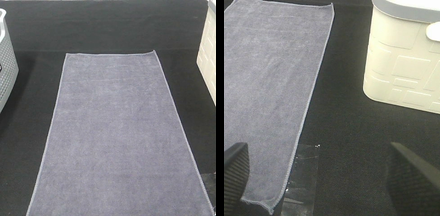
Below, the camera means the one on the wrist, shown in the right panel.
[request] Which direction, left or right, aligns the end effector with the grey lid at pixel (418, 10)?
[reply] right
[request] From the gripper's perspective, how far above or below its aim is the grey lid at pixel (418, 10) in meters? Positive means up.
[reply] 0.076
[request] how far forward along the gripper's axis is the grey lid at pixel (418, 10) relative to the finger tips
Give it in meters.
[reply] 0.198
